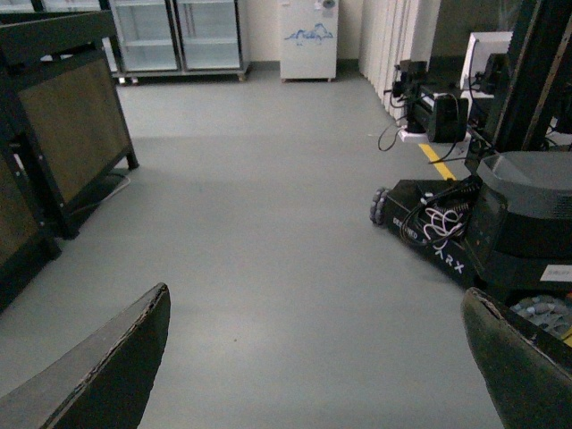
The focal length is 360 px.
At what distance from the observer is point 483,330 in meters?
0.089

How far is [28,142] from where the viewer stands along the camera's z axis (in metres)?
1.129

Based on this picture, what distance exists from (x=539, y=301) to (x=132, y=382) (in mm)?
933

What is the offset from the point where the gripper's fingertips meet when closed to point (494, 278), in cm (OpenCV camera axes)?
(45.3, 10.9, 68.1)

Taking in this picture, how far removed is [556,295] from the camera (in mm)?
780

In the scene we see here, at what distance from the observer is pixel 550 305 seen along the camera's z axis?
0.776 metres

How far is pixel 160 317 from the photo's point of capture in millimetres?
92

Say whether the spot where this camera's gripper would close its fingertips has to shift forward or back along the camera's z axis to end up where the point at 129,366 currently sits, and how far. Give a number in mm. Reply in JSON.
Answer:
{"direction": "back", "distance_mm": 23}

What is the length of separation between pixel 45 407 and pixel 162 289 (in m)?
0.039

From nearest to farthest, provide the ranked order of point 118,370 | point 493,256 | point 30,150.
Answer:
point 118,370 < point 493,256 < point 30,150

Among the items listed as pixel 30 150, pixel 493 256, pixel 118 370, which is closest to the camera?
pixel 118 370

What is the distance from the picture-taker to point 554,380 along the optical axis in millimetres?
69

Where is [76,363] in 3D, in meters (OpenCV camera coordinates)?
(-0.041, 0.028, 0.069)

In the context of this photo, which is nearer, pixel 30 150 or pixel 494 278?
pixel 494 278

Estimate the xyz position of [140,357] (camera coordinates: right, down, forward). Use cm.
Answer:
(-3.4, 3.2, 8.2)

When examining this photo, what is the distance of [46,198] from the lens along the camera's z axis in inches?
48.54

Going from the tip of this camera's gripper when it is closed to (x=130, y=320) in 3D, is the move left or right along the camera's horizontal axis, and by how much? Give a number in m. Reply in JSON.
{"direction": "left", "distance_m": 0.044}

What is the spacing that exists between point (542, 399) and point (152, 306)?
3.47 inches

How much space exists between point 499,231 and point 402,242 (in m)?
0.546

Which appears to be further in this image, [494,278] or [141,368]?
[494,278]

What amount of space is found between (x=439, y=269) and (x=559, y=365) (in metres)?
1.194

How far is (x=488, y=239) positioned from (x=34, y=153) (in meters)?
1.348

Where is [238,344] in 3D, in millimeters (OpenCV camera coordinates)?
(-122, 317, 896)

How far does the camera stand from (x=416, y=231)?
1.061 meters

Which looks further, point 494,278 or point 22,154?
point 22,154

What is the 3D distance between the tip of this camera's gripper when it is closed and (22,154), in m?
1.375

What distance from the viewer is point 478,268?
805 mm
